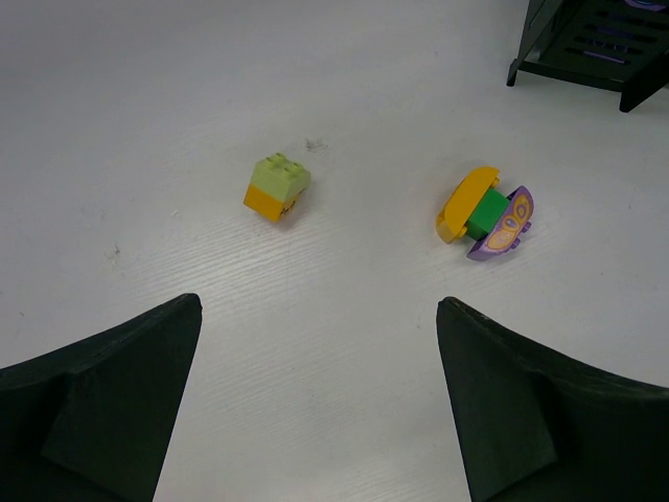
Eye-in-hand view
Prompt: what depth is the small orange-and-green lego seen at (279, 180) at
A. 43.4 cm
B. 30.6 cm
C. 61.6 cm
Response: B

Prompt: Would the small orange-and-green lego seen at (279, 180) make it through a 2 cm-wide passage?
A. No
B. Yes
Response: A

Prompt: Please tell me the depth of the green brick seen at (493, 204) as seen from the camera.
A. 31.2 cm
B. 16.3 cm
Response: A

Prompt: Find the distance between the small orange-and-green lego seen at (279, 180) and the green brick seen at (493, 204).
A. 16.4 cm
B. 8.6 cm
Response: A

